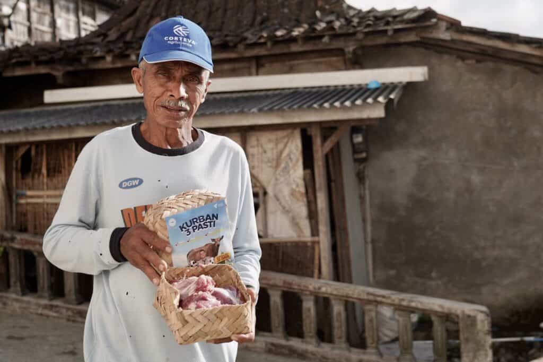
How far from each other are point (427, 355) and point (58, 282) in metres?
5.46

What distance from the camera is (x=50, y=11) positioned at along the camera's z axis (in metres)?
15.8

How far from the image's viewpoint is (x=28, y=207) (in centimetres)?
833

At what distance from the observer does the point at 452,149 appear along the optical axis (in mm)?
8211

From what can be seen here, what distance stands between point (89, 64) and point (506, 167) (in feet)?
20.9

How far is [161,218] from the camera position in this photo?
1.87 metres

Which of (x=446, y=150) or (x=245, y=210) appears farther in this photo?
(x=446, y=150)

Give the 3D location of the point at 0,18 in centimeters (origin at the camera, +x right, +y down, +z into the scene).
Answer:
(-660, -395, 1398)

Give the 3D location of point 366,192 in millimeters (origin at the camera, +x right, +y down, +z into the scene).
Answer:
(1394, 176, 8438)

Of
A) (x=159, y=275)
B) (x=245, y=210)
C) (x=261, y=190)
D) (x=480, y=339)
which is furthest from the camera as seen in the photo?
(x=261, y=190)

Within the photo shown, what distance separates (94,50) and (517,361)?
287 inches

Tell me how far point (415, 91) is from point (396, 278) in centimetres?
276

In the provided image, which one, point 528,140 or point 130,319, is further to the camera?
point 528,140

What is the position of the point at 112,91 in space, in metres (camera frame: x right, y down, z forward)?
(-2.42, -1.37, 8.73)

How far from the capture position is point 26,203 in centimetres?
835

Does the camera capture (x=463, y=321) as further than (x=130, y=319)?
Yes

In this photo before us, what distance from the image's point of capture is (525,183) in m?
8.05

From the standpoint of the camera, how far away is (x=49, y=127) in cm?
743

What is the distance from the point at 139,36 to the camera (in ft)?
30.7

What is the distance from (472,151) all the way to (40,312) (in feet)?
20.7

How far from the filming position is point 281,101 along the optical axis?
7223 mm

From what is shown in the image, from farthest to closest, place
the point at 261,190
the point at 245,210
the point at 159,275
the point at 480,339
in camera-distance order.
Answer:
the point at 261,190 > the point at 480,339 > the point at 245,210 > the point at 159,275

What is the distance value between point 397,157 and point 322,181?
1.74 metres
